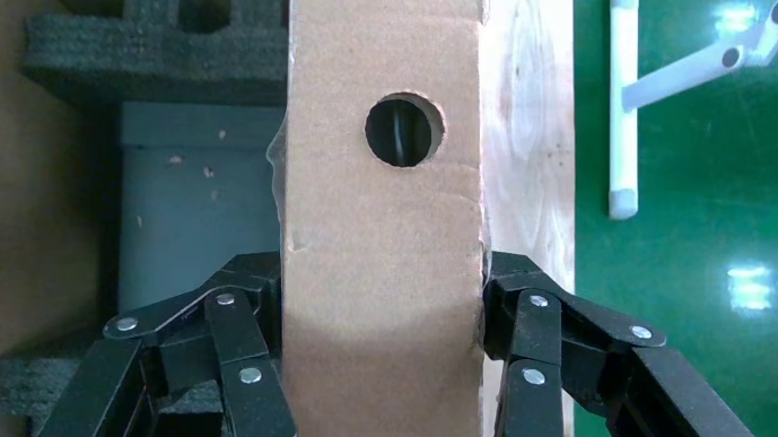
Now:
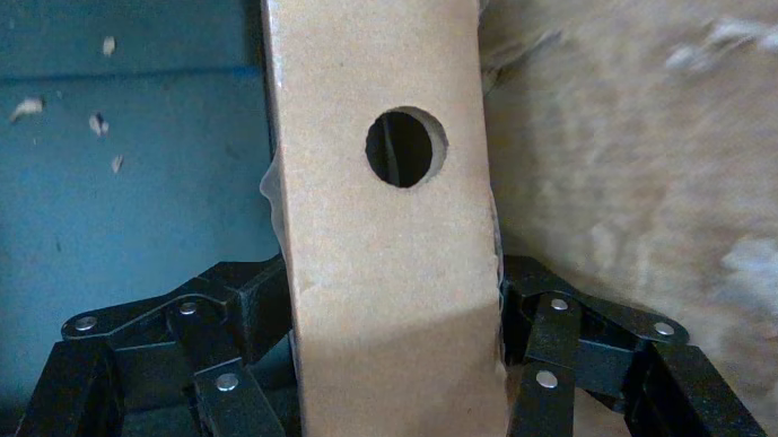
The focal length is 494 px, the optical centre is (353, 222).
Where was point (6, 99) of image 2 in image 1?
[164, 155]
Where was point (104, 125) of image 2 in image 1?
[211, 173]
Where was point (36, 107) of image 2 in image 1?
[179, 160]
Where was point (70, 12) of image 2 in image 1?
[205, 116]
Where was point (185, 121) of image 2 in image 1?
[254, 175]
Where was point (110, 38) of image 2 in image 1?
[223, 130]
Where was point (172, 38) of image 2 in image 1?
[253, 132]
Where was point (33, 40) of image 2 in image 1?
[185, 127]
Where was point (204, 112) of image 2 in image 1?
[265, 171]
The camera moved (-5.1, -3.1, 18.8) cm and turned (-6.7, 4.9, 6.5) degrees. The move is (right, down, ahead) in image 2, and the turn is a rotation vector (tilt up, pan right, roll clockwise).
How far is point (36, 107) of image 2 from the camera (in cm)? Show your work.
In image 1: (179, 160)
Lens distortion: small
Corrected for the turn = (179, 160) rotated by (6.7, -4.9, -6.5) degrees = (116, 121)
Parallax in x = 116 − 36 = 80 px
Pixels from centre = 116 − 353 = -237 px
Depth = (focal length × move right − pixels from centre × move ahead) ÷ parallax = (494 × (-5.1) − (-237) × 18.8) ÷ 80 = (-2519.4 − (-4455.6)) ÷ 80 = 1936.2 ÷ 80 = 24.2 cm
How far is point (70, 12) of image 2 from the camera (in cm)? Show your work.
In image 1: (205, 116)
Lens distortion: small
Corrected for the turn = (205, 116) rotated by (6.7, -4.9, -6.5) degrees = (137, 71)
Parallax in x = 137 − 70 = 67 px
Pixels from centre = 137 − 353 = -216 px
Depth = (focal length × move right − pixels from centre × move ahead) ÷ parallax = (494 × (-5.1) − (-216) × 18.8) ÷ 67 = (-2519.4 − (-4060.8)) ÷ 67 = 1541.4 ÷ 67 = 23.0 cm
